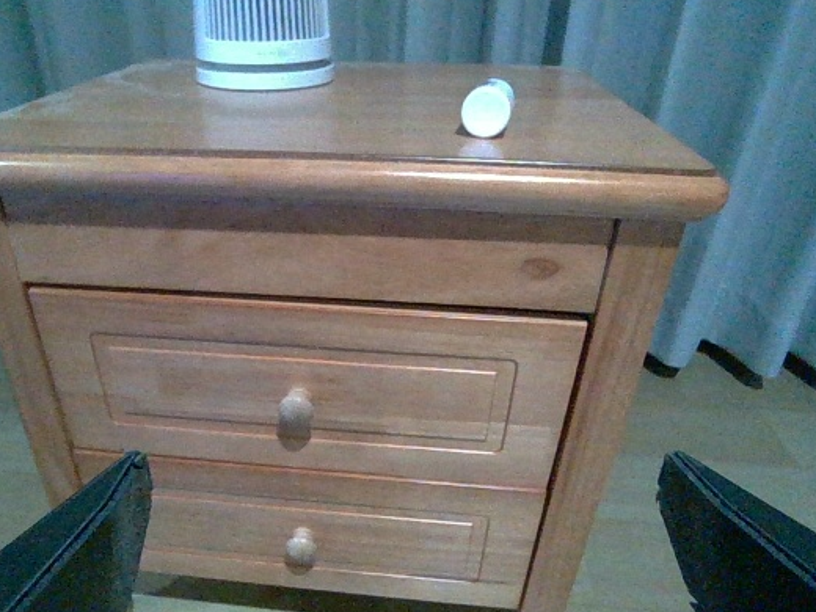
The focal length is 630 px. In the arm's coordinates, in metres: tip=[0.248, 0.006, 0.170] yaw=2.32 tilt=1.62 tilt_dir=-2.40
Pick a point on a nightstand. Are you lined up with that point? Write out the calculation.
Nightstand: at (319, 171)
Where the gripper would land if lowered vertically: below the picture
Gap right in the picture: about -0.025 m
Gap up in the picture: about 0.269 m
Picture right, in the arm's axes = (cos(yaw), sin(yaw)) = (cos(2.32), sin(2.32)) = (-0.681, 0.732)
Picture up, in the arm's axes = (-sin(yaw), cos(yaw)) = (-0.732, -0.681)
Move = gap right * picture right + gap up * picture up = -0.025 * (-0.681, 0.732) + 0.269 * (-0.732, -0.681) = (-0.180, -0.201) m
New position = tip + move = (0.248, 0.006) + (-0.180, -0.201) = (0.068, -0.195) m
Distance to move = sqrt((-0.180)^2 + (-0.201)^2) = 0.270 m
Lined up (within 0.02 m)? 0.270 >= 0.02, so no
